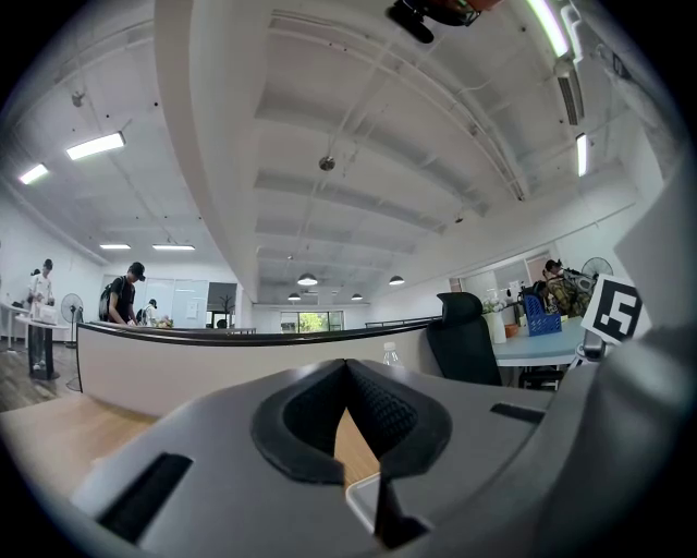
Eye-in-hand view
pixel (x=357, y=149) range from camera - 7 feet
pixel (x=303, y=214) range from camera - 12 feet
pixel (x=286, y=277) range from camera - 20 feet
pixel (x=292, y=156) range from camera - 7 feet
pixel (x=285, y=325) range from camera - 18 feet
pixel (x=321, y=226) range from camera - 14 feet
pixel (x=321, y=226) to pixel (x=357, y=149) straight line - 7 feet
